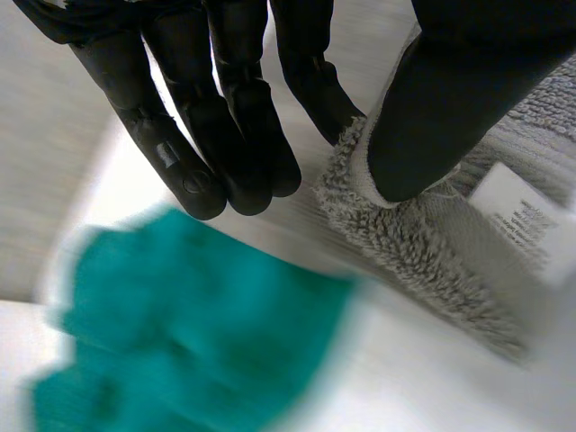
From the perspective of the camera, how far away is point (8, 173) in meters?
0.541

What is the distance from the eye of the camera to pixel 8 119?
520 mm

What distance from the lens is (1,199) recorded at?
1.789 feet
